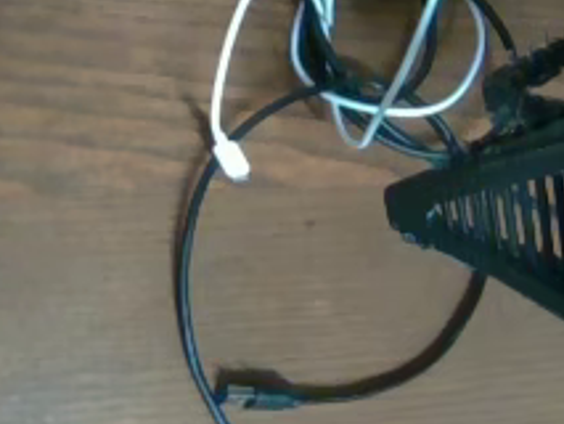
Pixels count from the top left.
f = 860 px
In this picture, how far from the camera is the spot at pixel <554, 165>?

243 millimeters.

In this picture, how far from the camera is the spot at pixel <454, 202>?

274 millimeters.

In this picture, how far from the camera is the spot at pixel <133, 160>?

367 millimeters.

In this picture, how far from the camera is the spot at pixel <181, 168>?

378 millimeters.

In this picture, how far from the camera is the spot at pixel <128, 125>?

369 millimeters.

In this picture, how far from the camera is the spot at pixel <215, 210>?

383 millimeters.

